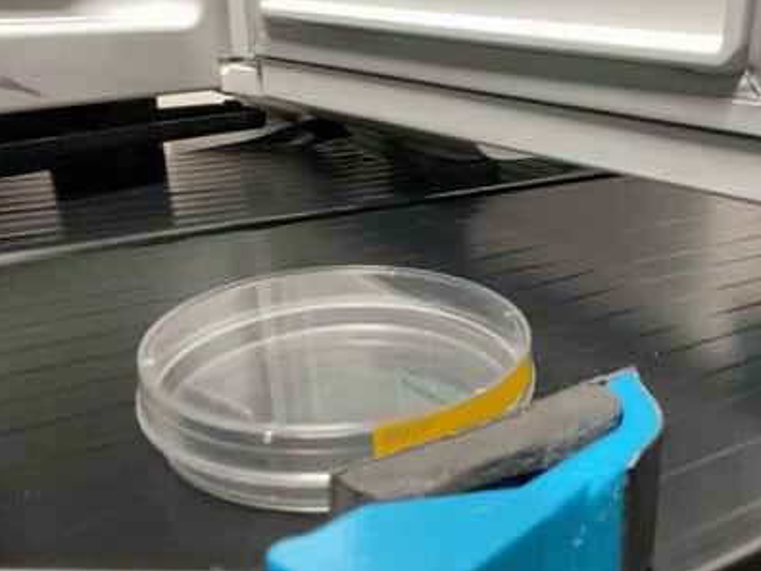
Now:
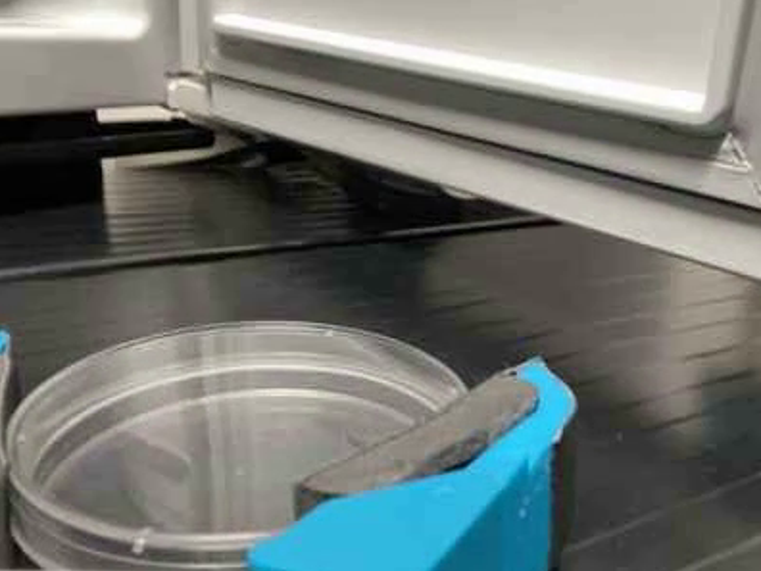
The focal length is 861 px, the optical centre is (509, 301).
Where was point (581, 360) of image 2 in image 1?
[618, 294]
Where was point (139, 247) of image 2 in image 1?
[202, 218]
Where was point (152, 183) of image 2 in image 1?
[211, 163]
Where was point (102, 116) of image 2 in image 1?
[162, 102]
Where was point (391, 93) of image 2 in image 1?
[429, 59]
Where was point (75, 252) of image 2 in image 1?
[145, 225]
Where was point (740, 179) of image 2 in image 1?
[759, 113]
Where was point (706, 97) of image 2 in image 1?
[723, 38]
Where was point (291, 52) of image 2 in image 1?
[333, 29]
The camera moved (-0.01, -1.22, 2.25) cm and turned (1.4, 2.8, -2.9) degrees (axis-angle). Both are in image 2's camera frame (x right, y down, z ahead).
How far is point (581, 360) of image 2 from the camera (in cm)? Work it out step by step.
Match in image 1: (618, 294)
Lens distortion: small
With the camera's turn undone = (618, 294) rotated by (-1.4, -2.8, 2.9) degrees = (575, 319)
Shift in y = 319 - 360 = -41 px
Pixels from centre = 319 - 301 = 18 px
Depth = (focal length * move down - pixels from centre * move ahead) / shift = (861 * (-1.22) - 18 * 2.25) / (-41) = (-1050.42 - 40.5) / (-41) = -1090.92 / (-41) = 26.6 cm
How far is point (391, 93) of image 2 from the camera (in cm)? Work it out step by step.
Match in image 1: (429, 59)
Lens distortion: small
With the camera's turn undone = (429, 59) rotated by (-1.4, -2.8, 2.9) degrees = (399, 76)
Shift in y = 76 - 93 = -17 px
Pixels from centre = 76 - 301 = -225 px
Depth = (focal length * move down - pixels from centre * move ahead) / shift = (861 * (-1.22) - (-225) * 2.25) / (-17) = (-1050.42 - (-506.25)) / (-17) = -544.17 / (-17) = 32.0 cm
